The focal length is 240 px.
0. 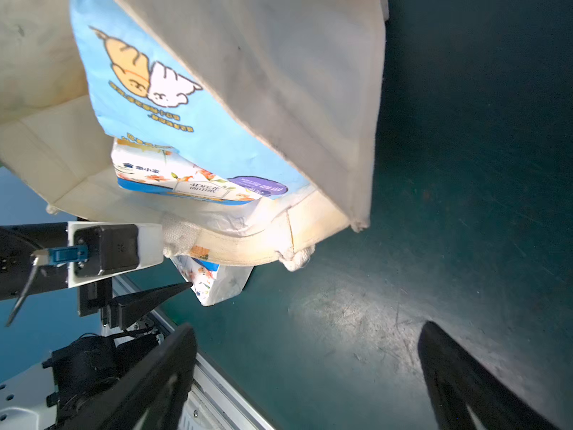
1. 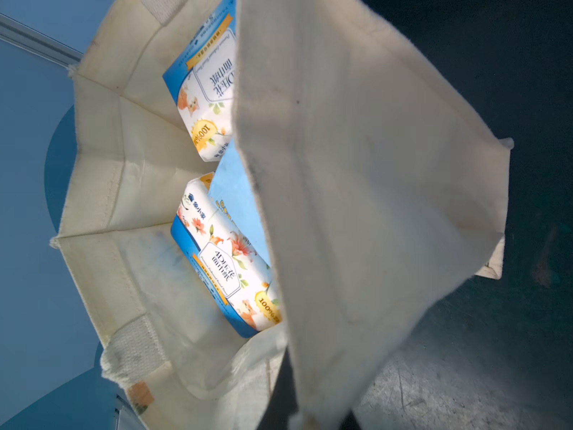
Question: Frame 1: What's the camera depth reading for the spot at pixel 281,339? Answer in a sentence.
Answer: From where the picture was taken, the spot at pixel 281,339 is about 4.2 inches away.

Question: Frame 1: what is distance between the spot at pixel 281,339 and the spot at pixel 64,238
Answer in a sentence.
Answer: Measured point to point, the spot at pixel 281,339 and the spot at pixel 64,238 are 8.3 inches apart.

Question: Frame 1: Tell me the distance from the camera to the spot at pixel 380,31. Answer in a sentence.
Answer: The spot at pixel 380,31 lies at roughly 3.6 inches from the camera.

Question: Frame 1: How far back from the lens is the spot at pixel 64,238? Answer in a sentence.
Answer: The distance between the camera and the spot at pixel 64,238 comes out to 8.3 inches.

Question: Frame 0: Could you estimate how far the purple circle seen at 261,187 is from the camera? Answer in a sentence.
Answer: Relative to the camera, the purple circle seen at 261,187 sits at a depth of 6.8 inches.

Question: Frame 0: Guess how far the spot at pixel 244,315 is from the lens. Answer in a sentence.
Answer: The distance between the camera and the spot at pixel 244,315 comes out to 13.6 inches.

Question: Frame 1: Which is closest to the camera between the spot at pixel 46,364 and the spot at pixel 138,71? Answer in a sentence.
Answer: Looking at the spot at pixel 46,364 and the spot at pixel 138,71, what sits nearer the lens is the spot at pixel 138,71.

